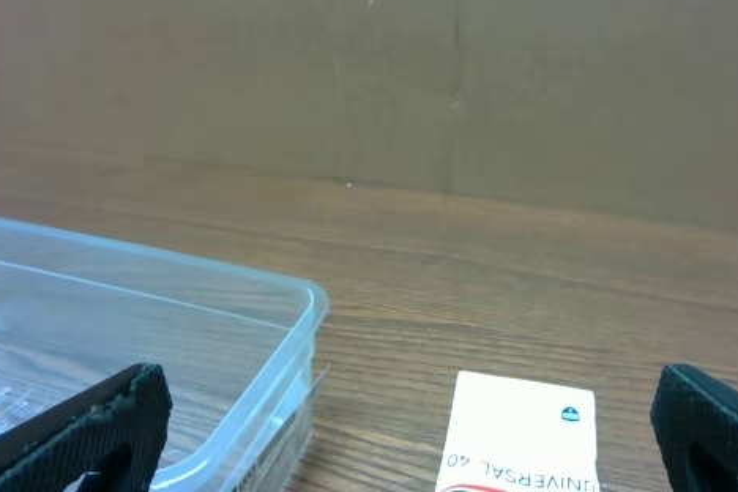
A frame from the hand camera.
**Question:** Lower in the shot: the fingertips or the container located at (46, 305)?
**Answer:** The fingertips are lower in the shot.

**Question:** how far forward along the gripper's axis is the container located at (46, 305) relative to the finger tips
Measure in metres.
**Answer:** 0.234 metres forward.

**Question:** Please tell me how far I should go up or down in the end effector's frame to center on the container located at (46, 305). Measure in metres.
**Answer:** The gripper should go 0.149 metres down.

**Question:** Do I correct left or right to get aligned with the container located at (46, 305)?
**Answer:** The container located at (46, 305)? left.

